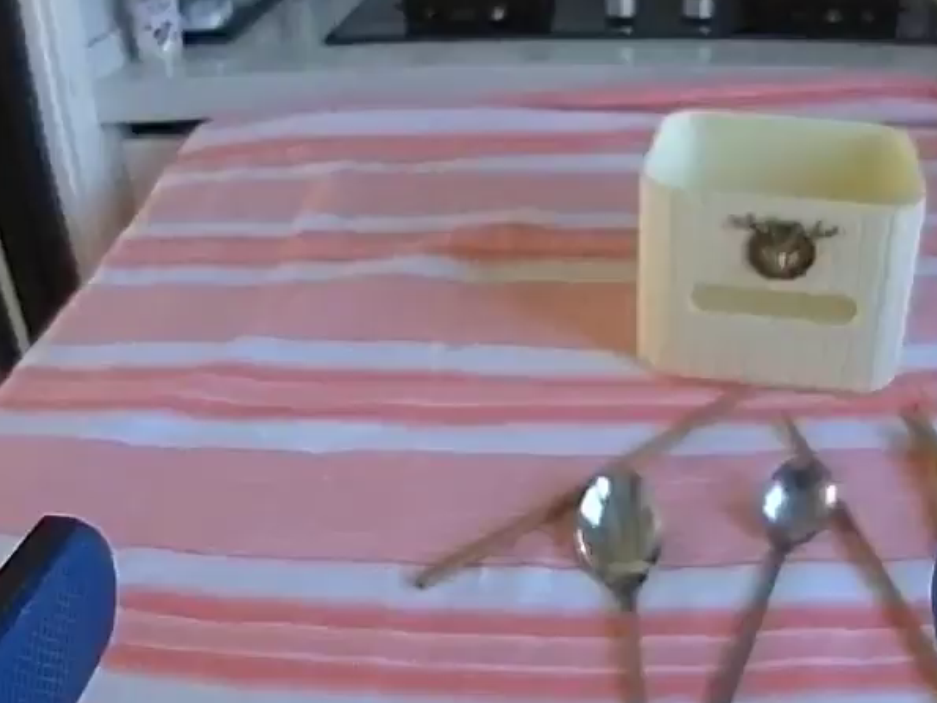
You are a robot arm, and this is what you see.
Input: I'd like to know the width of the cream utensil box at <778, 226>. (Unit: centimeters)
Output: Roughly 15.7 cm.
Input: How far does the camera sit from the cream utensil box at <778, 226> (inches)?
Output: Roughly 20.1 in.
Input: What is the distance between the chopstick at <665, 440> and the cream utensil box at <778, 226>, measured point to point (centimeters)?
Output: Roughly 13.1 cm.
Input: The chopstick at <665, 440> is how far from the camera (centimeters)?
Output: Roughly 51.9 cm.
